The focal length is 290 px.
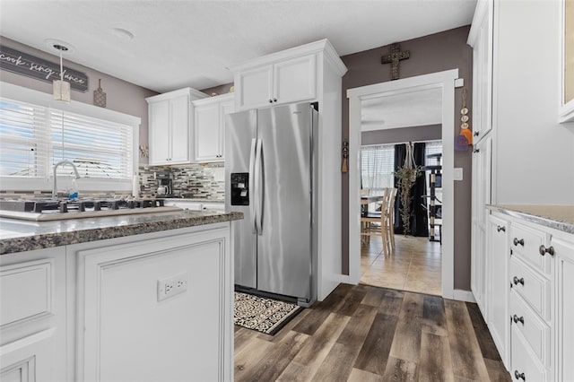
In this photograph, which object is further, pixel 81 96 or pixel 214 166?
pixel 214 166

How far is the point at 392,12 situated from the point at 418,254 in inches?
139

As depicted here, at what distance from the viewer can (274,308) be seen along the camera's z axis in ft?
8.09

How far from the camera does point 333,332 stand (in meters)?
2.05

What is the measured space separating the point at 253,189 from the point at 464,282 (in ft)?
7.02

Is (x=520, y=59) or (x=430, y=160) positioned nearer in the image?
(x=520, y=59)

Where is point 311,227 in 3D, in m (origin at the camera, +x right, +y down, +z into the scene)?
(0.22, 0.32, 2.54)

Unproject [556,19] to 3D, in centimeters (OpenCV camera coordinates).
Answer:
(155, -99, 165)

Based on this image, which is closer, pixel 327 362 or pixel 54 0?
pixel 327 362

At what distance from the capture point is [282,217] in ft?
8.62

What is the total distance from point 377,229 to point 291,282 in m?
4.16

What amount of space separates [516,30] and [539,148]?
73 centimetres

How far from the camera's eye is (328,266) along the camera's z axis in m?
2.79

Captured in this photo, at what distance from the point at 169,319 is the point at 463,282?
8.73 feet

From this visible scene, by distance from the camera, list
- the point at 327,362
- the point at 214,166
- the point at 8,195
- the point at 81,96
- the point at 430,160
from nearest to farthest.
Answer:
the point at 327,362 < the point at 8,195 < the point at 81,96 < the point at 214,166 < the point at 430,160

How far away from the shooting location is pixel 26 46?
3059 mm

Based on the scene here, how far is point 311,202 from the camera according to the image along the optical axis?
8.30 feet

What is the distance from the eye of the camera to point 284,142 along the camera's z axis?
2.59 m

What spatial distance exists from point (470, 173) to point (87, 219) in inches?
113

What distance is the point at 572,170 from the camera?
162 centimetres

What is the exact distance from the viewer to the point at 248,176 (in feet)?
9.14

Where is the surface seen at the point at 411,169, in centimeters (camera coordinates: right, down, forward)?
(293, -52, 678)

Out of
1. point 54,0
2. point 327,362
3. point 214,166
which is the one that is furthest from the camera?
point 214,166
